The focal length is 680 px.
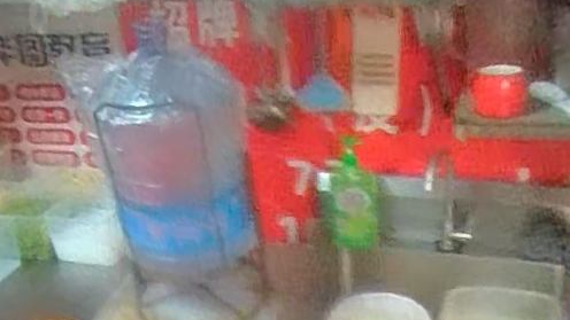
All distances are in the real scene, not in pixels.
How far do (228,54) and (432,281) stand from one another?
721 millimetres

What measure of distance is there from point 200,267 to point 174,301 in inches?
7.01

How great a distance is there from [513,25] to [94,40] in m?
0.917

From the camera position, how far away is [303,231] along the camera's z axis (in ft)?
5.591

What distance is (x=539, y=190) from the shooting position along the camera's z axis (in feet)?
4.717

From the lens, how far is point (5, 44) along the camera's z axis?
178.9cm

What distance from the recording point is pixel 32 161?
1.940 m

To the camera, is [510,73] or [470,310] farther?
[470,310]

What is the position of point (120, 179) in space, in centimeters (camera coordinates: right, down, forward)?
(-28.4, 3.4, 116.4)

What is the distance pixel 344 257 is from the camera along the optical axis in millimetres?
1658

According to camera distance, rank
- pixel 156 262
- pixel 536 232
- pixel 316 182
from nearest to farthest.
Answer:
pixel 156 262, pixel 536 232, pixel 316 182

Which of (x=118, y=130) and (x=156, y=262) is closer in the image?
(x=118, y=130)

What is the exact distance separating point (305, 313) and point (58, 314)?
513 millimetres

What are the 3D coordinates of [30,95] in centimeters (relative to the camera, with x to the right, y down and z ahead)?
(-69.0, -17.4, 183.1)

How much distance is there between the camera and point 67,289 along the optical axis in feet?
5.011

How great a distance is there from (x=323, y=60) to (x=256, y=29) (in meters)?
0.165

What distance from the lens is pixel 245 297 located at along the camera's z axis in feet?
4.616

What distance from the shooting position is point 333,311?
141.2 centimetres

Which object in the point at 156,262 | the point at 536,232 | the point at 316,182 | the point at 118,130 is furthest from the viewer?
the point at 316,182

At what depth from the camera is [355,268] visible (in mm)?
1647

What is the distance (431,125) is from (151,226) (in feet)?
2.029

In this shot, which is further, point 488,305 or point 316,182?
point 316,182

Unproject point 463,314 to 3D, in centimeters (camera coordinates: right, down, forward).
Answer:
(39.5, 34.3, 150.8)
